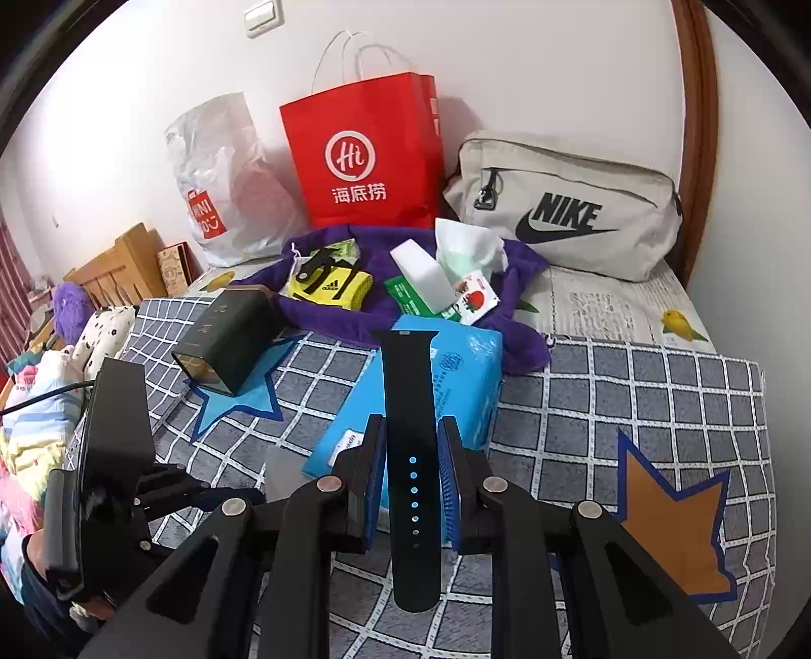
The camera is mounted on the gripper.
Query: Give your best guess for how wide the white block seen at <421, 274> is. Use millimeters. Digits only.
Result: 34
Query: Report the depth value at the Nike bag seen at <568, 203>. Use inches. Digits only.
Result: 13.4
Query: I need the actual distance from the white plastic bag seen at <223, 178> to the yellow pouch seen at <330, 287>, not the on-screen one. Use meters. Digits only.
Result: 0.287
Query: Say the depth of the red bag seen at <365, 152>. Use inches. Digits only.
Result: 15.6
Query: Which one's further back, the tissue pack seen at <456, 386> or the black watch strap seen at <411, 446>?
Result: tissue pack
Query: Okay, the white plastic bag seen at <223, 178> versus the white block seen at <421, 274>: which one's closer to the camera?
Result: white block
